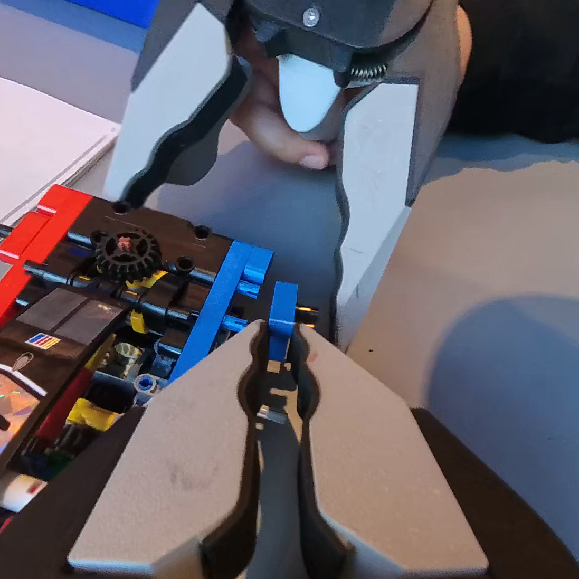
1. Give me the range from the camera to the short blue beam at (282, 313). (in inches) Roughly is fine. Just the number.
5
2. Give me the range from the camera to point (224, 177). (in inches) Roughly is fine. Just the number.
10
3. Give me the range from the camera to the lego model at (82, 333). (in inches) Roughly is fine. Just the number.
4
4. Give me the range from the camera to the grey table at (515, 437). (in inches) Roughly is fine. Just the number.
7
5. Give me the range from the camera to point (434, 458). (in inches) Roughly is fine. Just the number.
3
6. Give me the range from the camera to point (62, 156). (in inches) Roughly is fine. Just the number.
10
